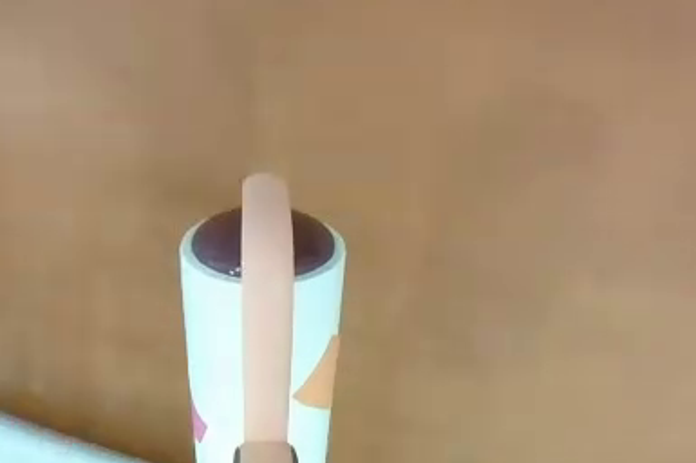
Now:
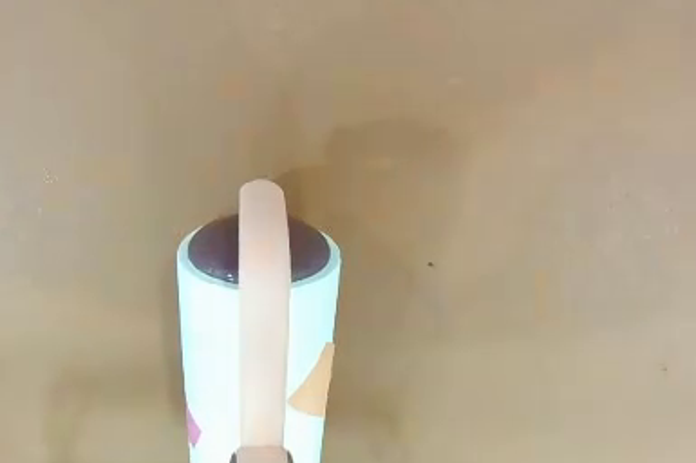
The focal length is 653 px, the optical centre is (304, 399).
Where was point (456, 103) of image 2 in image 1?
[490, 31]
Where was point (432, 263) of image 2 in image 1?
[444, 143]
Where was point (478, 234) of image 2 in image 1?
[483, 129]
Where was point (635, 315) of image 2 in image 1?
[588, 224]
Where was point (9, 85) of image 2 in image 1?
out of view
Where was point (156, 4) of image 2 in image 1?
out of view
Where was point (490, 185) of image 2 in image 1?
[500, 95]
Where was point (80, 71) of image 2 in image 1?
out of view
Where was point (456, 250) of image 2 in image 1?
[464, 138]
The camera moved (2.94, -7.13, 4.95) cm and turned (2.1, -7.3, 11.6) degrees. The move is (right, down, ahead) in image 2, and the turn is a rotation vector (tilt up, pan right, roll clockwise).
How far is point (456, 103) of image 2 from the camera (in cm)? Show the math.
In image 1: (490, 31)
Lens distortion: too large to triangulate
Depth by eye ≈ 18.5 cm
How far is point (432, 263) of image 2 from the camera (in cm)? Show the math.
In image 1: (444, 143)
Lens distortion: too large to triangulate
Depth by eye ≈ 21.7 cm
